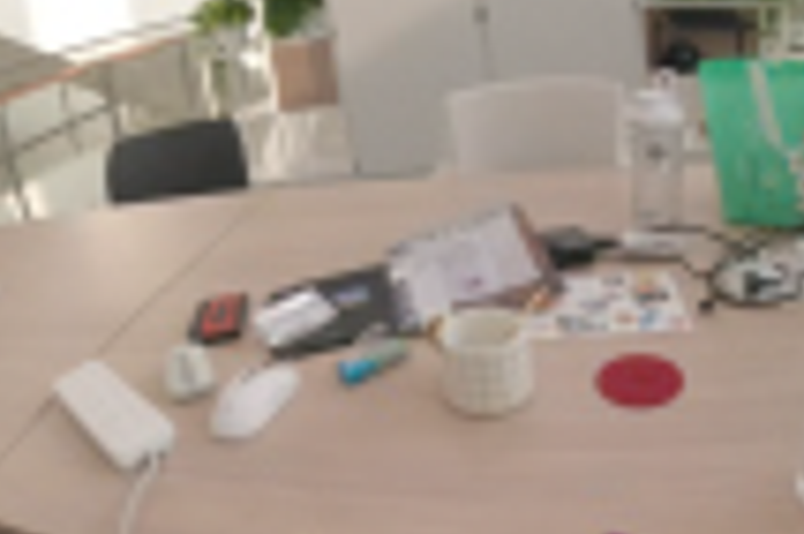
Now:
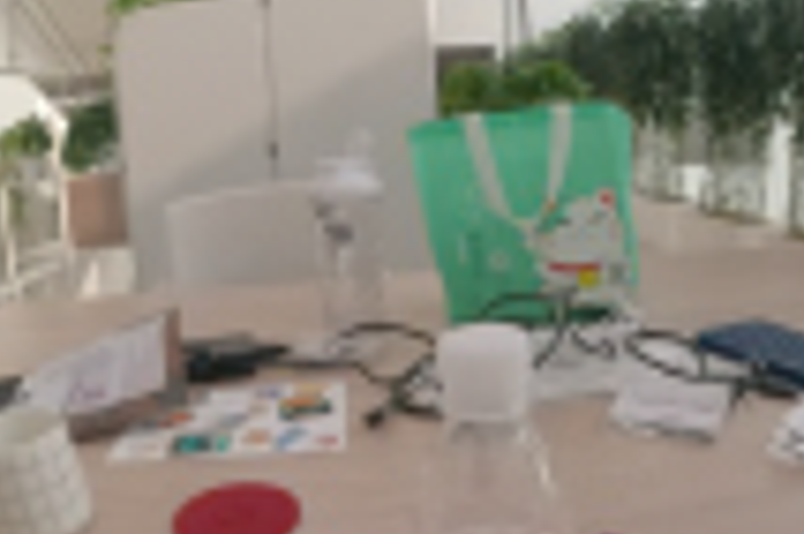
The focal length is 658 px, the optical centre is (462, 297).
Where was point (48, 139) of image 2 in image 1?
[250, 11]
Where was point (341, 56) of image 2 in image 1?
out of view
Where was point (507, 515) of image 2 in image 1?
out of view
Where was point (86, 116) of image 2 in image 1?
out of view
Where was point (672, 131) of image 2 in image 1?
out of view
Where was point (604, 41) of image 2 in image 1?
out of view
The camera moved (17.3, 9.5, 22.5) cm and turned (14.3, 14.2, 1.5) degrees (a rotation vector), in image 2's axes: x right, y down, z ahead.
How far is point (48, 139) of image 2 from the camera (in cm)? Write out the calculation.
Match in image 1: (250, 11)
Lens distortion: too large to triangulate
Depth ≈ 280.7 cm
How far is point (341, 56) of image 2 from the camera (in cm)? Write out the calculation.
Match in image 1: out of view, so can't triangulate
Depth ≈ 281.6 cm
